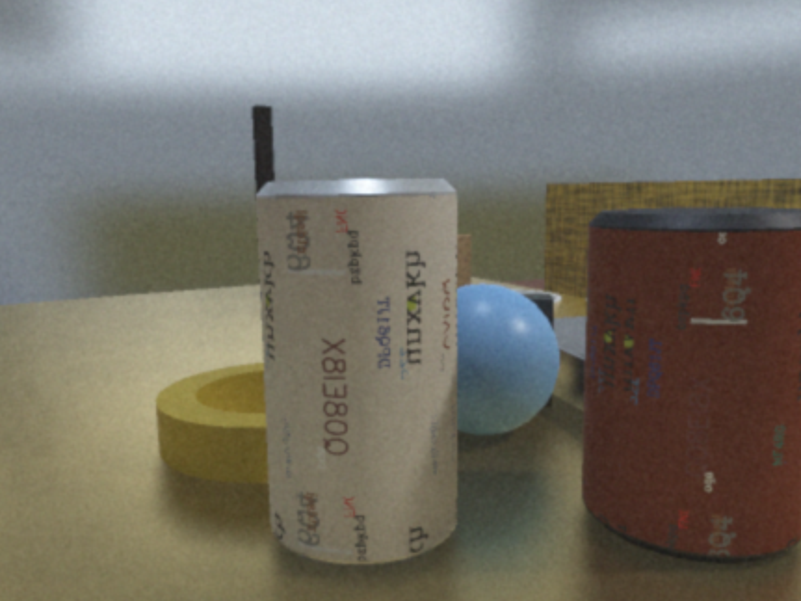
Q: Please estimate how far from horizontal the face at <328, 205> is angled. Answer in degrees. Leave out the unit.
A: 89
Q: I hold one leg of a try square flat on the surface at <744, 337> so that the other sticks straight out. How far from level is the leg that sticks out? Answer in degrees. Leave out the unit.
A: 0
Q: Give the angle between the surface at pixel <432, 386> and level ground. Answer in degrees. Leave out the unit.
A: 90
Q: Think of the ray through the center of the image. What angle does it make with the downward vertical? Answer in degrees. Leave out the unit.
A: 81
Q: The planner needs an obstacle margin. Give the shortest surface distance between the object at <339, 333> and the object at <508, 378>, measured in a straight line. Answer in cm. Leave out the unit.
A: 4
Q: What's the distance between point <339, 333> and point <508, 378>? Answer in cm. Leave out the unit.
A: 12
